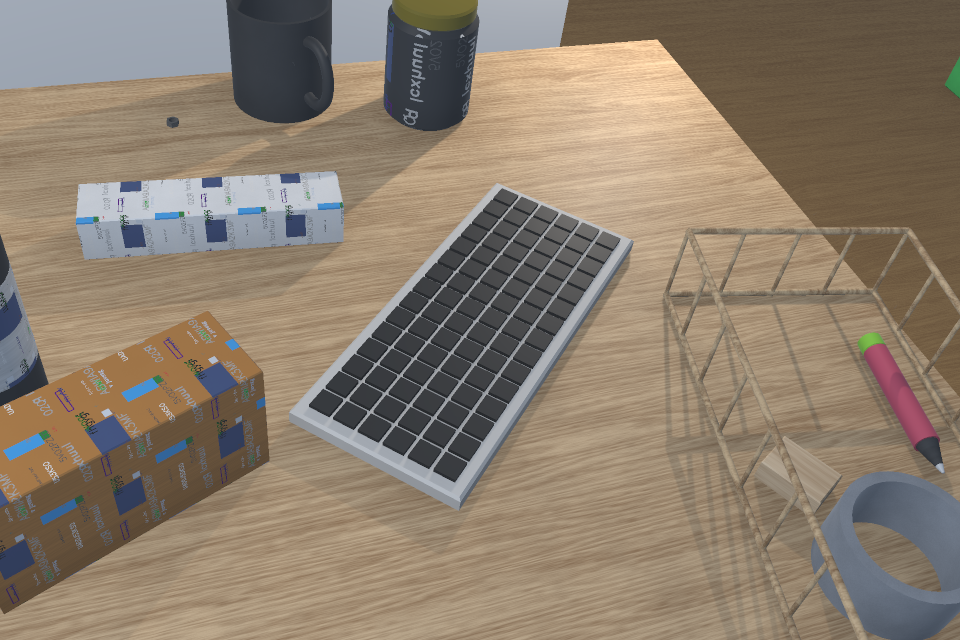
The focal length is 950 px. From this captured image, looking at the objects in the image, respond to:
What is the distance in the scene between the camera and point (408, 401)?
63.9 centimetres

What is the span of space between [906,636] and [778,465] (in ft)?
0.42

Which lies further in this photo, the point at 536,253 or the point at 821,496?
the point at 536,253

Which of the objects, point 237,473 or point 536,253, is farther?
point 536,253

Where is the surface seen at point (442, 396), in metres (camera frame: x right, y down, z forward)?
(-0.026, 0.052, 0.649)

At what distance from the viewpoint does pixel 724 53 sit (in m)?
2.59

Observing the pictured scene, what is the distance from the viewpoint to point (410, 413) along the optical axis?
0.63m

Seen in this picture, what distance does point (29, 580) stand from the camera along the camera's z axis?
1.707ft

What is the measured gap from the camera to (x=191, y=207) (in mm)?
718

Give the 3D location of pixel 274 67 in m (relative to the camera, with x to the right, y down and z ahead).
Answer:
(-0.179, -0.219, 0.826)

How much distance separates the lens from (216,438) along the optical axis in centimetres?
55.8

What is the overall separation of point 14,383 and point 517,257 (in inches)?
14.52

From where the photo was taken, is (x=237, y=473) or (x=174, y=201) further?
(x=174, y=201)

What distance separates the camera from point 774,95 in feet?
8.08

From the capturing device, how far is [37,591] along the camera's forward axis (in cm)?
53.1

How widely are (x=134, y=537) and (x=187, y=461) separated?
0.06 m

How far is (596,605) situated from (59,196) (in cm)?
52.7
